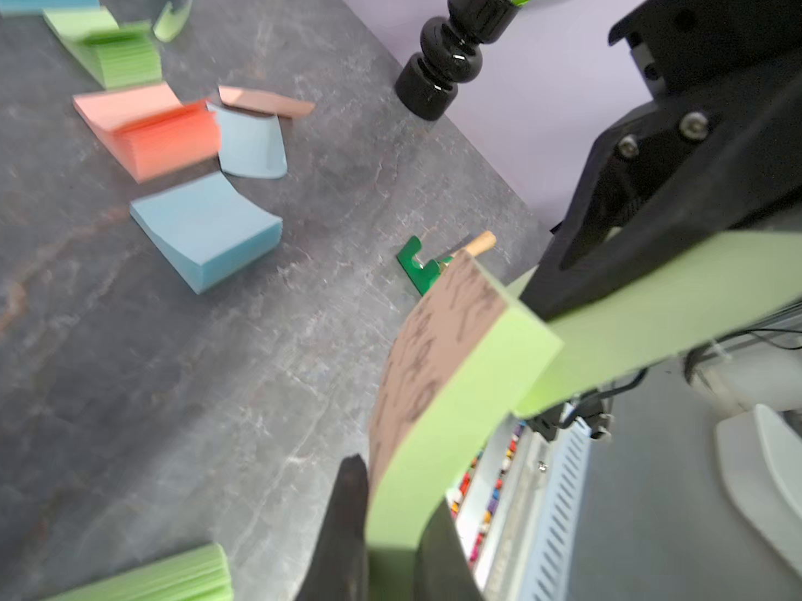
Relative to the photo, should the thick light blue paper block near (x=204, y=226) be pushed down or up so it arrives at the black vase? -> up
In the camera view, which way is the thick light blue paper block near (x=204, y=226) from the black vase: left or right? -> left
In this wrist-camera image, is the black vase closer to the camera than the thick light blue paper block near (x=204, y=226) or farther from it? -> farther
With the gripper camera view in mind, would the thick light blue paper block near (x=204, y=226) be wider than 4 centimeters? (yes/no) -> yes
